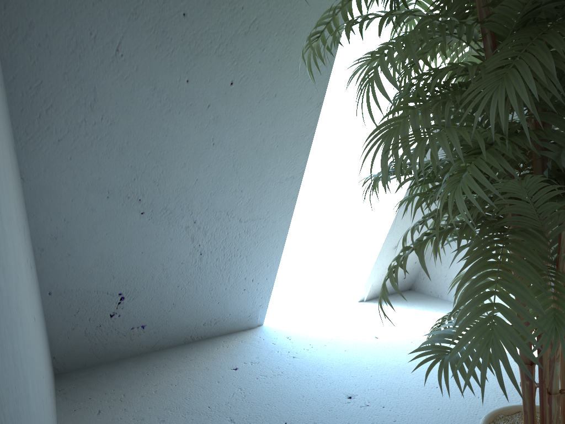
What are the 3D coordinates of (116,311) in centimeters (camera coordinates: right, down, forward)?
(-77, 46, 228)

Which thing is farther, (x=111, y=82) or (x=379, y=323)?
(x=379, y=323)

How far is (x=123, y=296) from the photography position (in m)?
2.23

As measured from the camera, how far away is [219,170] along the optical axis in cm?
198

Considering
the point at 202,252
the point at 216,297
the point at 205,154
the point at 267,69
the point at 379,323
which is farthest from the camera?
the point at 379,323

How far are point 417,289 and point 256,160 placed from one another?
1.76 metres

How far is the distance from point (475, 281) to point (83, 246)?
154 cm

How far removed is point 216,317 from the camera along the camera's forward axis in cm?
263

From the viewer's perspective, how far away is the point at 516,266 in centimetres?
92

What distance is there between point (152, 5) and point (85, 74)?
30 cm

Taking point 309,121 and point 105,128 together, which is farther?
point 309,121

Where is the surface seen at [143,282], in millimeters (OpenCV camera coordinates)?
(-634, 323, 2227)

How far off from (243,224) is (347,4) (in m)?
1.27

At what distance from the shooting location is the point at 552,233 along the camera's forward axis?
3.24 ft

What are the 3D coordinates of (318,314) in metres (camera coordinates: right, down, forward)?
(0.22, 0.62, 2.98)

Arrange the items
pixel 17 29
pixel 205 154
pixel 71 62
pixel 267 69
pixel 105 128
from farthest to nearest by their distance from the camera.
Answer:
pixel 205 154 → pixel 267 69 → pixel 105 128 → pixel 71 62 → pixel 17 29

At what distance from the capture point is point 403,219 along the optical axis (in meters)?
2.76

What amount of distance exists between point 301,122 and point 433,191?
985 millimetres

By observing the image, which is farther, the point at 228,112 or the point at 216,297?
the point at 216,297

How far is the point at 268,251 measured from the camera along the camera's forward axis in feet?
8.04

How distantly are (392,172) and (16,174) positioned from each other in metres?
1.07

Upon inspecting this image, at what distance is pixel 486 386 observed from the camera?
192 centimetres

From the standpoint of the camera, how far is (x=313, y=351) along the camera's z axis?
2.41m
